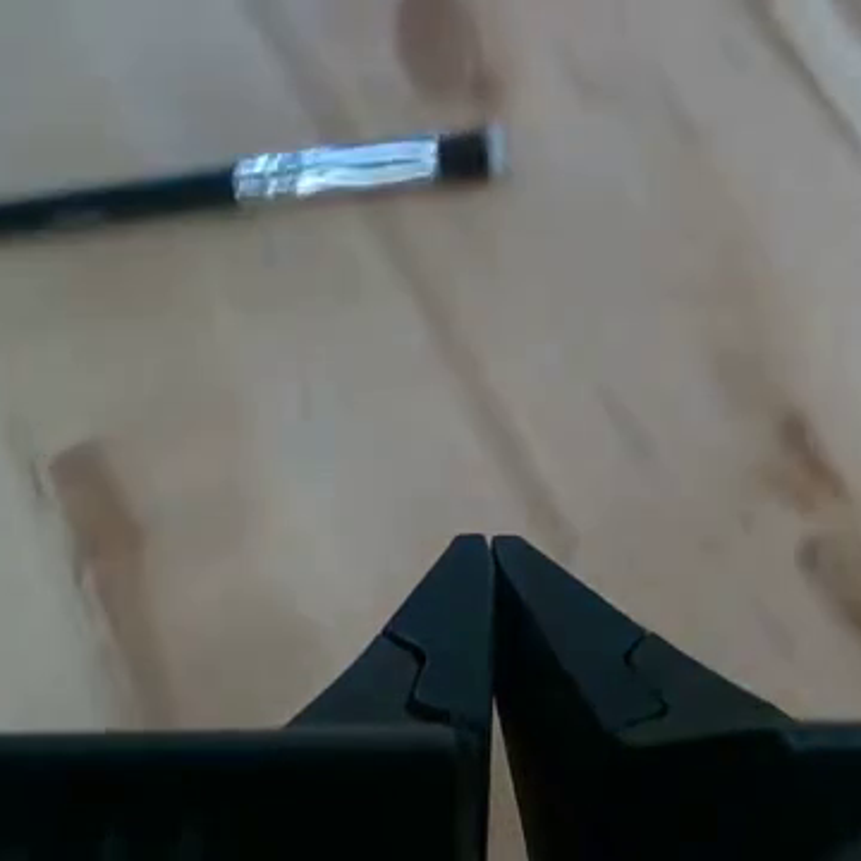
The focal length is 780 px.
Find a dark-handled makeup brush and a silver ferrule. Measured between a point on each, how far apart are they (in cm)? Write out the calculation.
Dark-handled makeup brush: pixel (462, 156), depth: about 14.6 cm
Silver ferrule: pixel (319, 171), depth: about 15.2 cm
Difference across the image: about 2.8 cm
Depth difference = 15.2 - 14.6 = 0.6 cm
Distance = sqrt(difference across the image^2 + depth difference^2) = sqrt(2.8^2 + 0.6^2) = 2.9 cm
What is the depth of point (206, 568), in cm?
14.8
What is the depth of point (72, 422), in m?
0.16
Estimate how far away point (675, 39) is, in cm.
14.7
